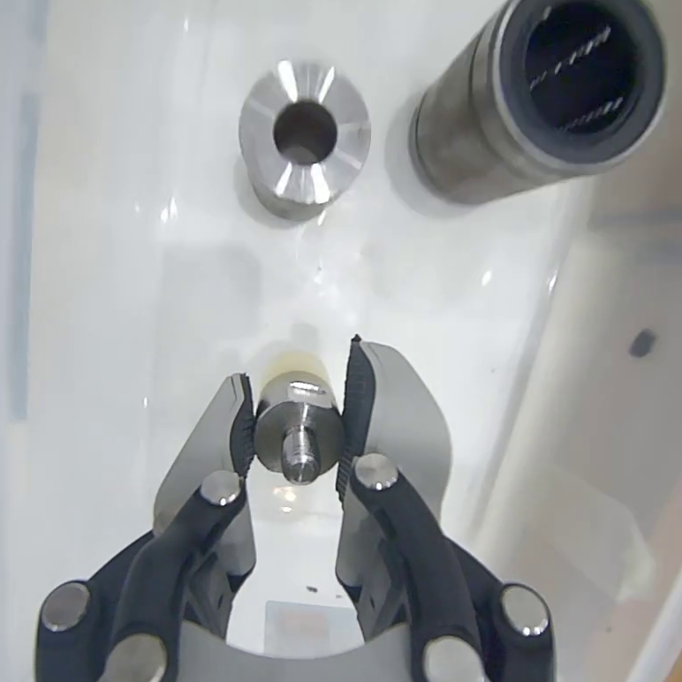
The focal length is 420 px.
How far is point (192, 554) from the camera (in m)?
0.076
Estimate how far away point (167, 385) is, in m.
0.187
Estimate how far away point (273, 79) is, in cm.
11.5
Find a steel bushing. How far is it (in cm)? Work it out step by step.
Location: (302, 144)
Edge pixels: (251, 88), (348, 185)
Span in pixels = sqrt((348 - 251)**2 + (185 - 88)**2) = 137 px
True span ~ 3.8 cm
Distance = focal length * true span / span in pixels = 420 * 3.8 / 137 = 11.6 cm
